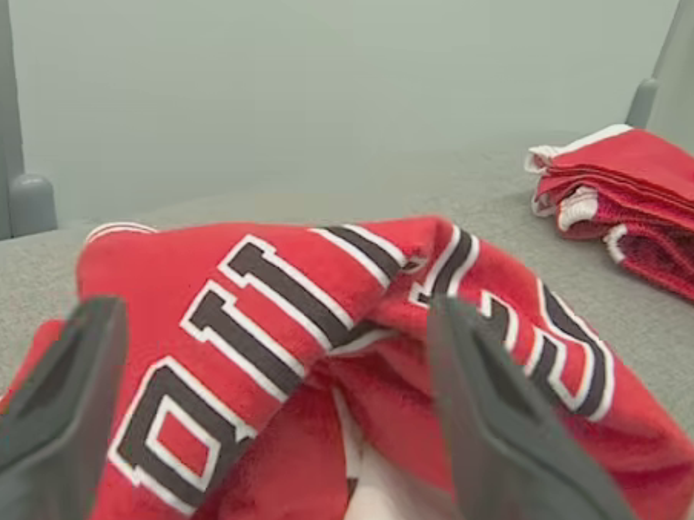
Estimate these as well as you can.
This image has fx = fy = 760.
Between the garment at x=272, y=471 and the point at x=508, y=55, the lens is nearest to the garment at x=272, y=471.
Between the point at x=467, y=11 and the point at x=180, y=167, the lens is nearest to the point at x=180, y=167.
Between the point at x=340, y=404 and the point at x=165, y=341, the lens is nearest to the point at x=165, y=341.
The distance of the garment at x=272, y=471 from the point at x=467, y=11 is about 846 mm.
Measured from the camera, the point at x=673, y=298 is 401 mm away.
